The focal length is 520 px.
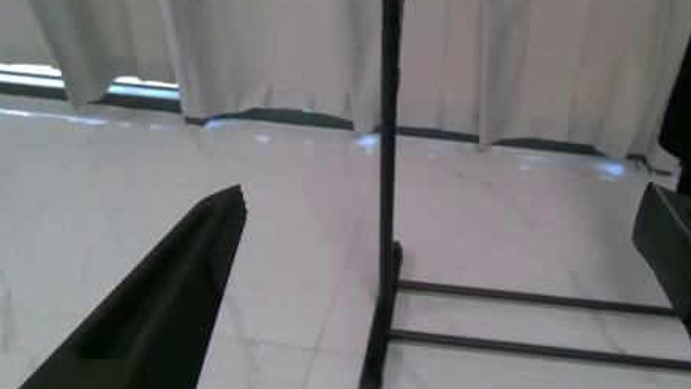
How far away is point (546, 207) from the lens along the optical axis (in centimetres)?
136.5

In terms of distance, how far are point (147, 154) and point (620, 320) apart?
1.353 meters

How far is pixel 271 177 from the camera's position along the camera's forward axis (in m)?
1.495

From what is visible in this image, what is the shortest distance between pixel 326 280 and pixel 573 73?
1.002m

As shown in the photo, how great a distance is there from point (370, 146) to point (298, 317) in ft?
2.374

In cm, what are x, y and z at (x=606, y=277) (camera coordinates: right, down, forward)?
(60.6, 19.3, 113.0)

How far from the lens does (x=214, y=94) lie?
5.745 feet

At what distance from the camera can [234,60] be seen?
5.692ft

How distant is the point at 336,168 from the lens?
1538 mm

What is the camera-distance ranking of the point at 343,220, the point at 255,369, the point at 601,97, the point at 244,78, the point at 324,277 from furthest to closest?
the point at 244,78, the point at 601,97, the point at 343,220, the point at 324,277, the point at 255,369

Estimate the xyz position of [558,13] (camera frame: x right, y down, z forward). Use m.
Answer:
(0.615, -0.521, 1.441)

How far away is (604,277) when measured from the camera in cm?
113.0

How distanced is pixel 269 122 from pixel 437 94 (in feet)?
1.844

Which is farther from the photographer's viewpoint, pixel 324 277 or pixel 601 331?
pixel 324 277

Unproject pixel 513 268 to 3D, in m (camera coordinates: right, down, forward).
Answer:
(0.394, 0.173, 1.168)

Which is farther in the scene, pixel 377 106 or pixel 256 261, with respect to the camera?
pixel 377 106

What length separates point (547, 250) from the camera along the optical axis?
1213mm

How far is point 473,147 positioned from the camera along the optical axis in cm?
162.9

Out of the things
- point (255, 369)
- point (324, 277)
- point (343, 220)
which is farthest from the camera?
point (343, 220)

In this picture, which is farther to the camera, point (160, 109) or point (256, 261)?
point (160, 109)

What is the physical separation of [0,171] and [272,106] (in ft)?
2.596

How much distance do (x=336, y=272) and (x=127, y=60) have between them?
1102 millimetres

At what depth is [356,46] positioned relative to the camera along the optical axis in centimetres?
157.9
